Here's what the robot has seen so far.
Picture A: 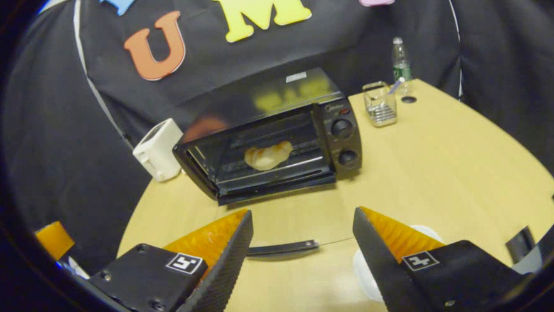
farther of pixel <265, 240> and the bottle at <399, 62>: the bottle at <399, 62>
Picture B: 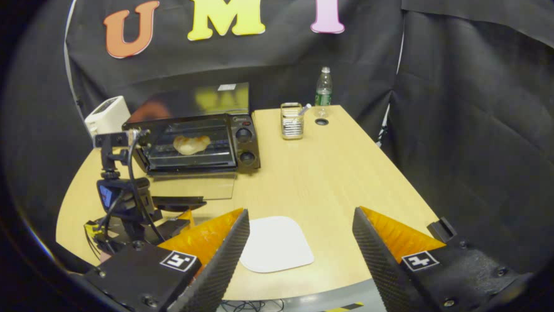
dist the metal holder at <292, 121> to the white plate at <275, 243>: 44.6 centimetres
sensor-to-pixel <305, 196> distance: 47.4 centimetres
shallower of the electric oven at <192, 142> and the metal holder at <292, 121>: the electric oven
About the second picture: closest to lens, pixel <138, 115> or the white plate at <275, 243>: the white plate at <275, 243>
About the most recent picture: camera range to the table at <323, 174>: 53.2 centimetres
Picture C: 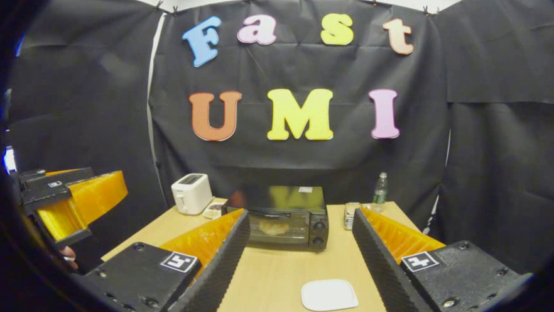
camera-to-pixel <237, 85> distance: 104.6 centimetres
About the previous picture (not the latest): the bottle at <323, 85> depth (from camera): 73.9 centimetres
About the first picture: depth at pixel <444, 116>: 41.2 centimetres
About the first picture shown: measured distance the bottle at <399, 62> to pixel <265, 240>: 70.0 centimetres
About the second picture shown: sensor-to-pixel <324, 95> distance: 76.4 centimetres
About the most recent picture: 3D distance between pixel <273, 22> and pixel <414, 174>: 135.6 centimetres
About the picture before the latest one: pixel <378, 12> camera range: 69.5 centimetres
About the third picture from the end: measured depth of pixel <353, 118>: 32.1 centimetres
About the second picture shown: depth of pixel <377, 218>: 11.6 centimetres
